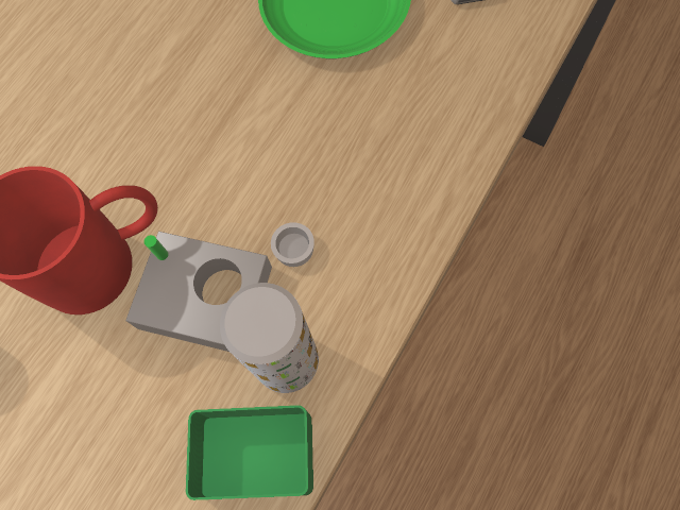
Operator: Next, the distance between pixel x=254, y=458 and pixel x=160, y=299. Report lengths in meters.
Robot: 0.146
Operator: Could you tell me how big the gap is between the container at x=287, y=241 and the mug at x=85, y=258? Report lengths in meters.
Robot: 0.097
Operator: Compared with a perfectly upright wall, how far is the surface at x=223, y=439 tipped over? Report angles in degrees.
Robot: 90
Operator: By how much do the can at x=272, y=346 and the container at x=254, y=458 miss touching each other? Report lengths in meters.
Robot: 0.015
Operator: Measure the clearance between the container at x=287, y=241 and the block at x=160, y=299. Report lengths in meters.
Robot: 0.006
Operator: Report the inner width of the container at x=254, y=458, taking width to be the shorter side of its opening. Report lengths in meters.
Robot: 0.059
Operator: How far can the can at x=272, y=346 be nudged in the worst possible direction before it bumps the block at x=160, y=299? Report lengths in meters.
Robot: 0.008
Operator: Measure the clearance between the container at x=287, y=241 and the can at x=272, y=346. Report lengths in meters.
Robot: 0.053
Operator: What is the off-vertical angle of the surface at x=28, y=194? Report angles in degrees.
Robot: 0
